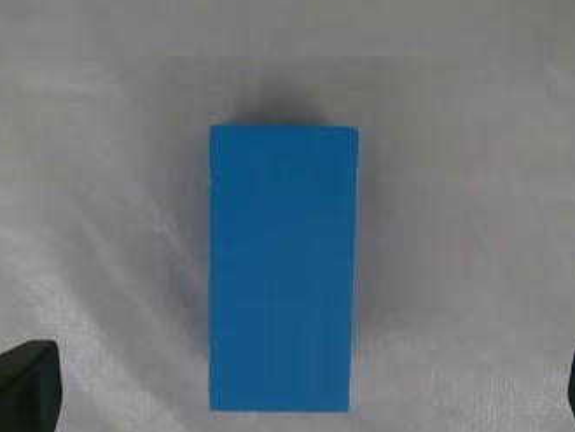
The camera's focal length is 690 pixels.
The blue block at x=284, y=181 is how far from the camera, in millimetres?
183
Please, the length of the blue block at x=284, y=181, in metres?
0.08
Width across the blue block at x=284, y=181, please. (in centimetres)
4
